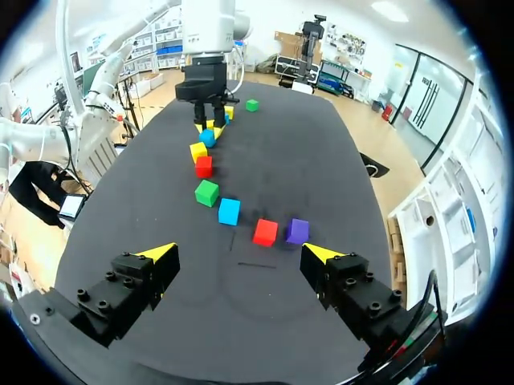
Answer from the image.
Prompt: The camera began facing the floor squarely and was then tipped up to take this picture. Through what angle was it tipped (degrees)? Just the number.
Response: 37

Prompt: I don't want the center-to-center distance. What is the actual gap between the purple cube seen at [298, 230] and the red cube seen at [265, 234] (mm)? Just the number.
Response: 19

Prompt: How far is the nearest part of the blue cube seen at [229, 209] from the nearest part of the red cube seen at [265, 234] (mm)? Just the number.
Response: 30

